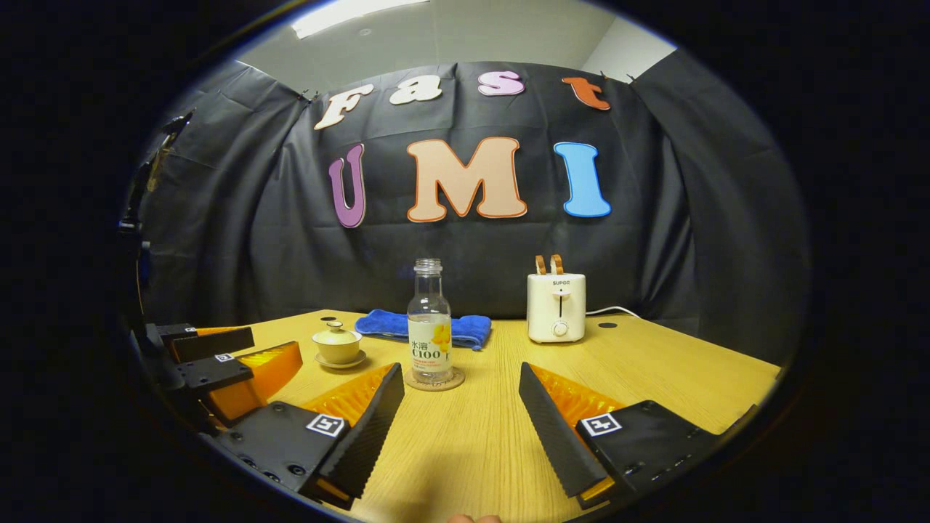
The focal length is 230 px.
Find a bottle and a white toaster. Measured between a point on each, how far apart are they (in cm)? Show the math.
Bottle: pixel (427, 309), depth: about 30.8 cm
White toaster: pixel (556, 303), depth: about 45.4 cm
Offset in the image plane: about 24.2 cm
Depth offset = 45.4 - 30.8 = 14.6 cm
Straight-line distance = sqrt(offset in the image plane^2 + depth offset^2) = sqrt(24.2^2 + 14.6^2) = 28.3 cm
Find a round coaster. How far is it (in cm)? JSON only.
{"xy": [456, 380], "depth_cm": 32.1}
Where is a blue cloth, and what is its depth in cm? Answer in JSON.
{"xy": [382, 324], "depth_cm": 53.3}
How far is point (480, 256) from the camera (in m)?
0.70
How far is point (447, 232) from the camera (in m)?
0.71
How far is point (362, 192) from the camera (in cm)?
71.7
